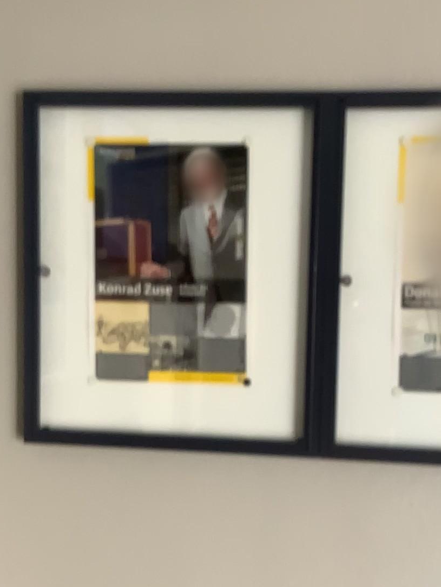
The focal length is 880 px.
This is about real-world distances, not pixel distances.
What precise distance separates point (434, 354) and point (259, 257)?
2.03 ft

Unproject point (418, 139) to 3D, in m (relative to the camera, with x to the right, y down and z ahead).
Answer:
(0.59, -0.46, 2.65)

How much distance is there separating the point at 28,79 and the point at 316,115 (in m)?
0.93

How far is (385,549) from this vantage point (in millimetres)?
2713

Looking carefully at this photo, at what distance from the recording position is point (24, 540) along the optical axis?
9.63 feet

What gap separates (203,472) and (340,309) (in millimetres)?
694

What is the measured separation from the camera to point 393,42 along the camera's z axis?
8.73ft

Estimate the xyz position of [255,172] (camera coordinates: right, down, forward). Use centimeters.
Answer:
(11, -38, 276)

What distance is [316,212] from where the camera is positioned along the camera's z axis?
2.66 m

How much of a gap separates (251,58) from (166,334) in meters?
0.90

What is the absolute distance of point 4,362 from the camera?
293 cm

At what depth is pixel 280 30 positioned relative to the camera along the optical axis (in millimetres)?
2727

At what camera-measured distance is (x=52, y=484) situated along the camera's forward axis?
291 cm

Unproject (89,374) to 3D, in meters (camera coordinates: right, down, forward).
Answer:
(-0.42, 0.27, 2.87)

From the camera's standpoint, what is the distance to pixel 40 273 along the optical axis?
2853 millimetres

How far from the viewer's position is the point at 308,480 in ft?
9.04
